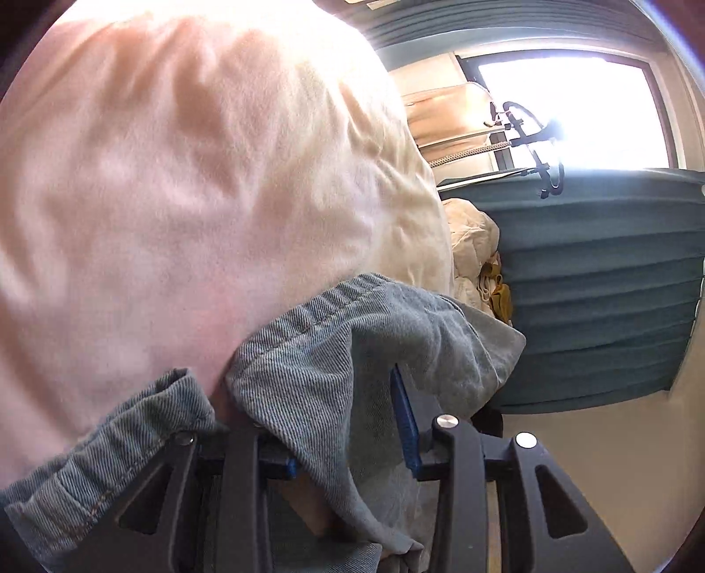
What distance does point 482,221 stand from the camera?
89.4 centimetres

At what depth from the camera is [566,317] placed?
1196 mm

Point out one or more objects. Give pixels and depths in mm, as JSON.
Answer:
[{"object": "clothes rack", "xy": [528, 132], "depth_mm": 691}, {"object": "denim", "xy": [334, 352], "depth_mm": 100}]

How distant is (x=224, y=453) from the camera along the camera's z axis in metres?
0.065

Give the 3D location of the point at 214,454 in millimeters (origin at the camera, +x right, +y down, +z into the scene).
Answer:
(-42, 46, 64)

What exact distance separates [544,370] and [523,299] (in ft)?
1.980

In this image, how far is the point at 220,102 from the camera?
69 mm

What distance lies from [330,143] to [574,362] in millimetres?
1944

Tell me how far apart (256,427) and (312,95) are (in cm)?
15.2

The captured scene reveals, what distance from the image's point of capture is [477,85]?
0.614 meters

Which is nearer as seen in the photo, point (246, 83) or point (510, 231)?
point (246, 83)

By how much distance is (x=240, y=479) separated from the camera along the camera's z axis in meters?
0.053

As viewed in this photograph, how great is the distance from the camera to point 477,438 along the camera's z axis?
68 mm

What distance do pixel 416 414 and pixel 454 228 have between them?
891 mm

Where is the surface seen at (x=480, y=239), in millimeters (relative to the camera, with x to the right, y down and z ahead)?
(476, -229, 910)

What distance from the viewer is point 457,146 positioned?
2.889ft

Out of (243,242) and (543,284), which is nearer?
(243,242)

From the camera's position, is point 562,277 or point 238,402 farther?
point 562,277
